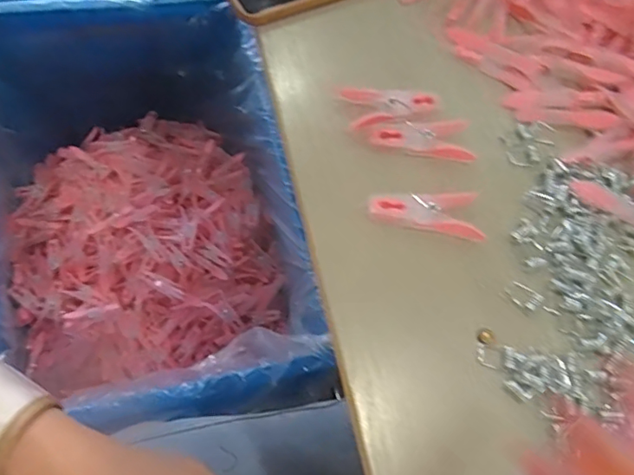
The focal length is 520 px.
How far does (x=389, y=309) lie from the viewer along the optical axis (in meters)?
0.337

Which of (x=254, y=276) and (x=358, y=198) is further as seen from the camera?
(x=254, y=276)

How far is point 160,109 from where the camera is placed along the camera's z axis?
3.415 feet

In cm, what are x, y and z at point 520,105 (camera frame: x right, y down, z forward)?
(16.4, -10.6, 41.5)

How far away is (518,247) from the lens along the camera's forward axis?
361 millimetres

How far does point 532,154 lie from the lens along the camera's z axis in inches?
15.71

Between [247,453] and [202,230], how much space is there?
45.9cm

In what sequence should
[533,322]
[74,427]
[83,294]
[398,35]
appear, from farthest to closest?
[83,294], [398,35], [533,322], [74,427]

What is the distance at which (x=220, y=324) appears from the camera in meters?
0.819

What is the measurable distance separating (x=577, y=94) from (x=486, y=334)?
0.739 ft

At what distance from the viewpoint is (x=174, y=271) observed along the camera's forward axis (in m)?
0.831

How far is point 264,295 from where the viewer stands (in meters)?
0.855

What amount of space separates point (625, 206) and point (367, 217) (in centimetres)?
19.7

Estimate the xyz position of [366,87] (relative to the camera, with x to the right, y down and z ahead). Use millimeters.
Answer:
(38, -116, 397)

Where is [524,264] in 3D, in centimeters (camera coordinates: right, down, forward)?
(14.3, 1.9, 35.5)

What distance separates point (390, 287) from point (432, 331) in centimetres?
3.9

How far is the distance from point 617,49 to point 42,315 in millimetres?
819

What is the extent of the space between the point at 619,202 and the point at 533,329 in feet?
0.432

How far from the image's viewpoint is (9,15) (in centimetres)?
81.0

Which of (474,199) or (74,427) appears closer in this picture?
(74,427)

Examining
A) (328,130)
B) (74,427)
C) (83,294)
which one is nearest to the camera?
(74,427)

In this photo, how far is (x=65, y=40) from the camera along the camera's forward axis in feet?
2.871
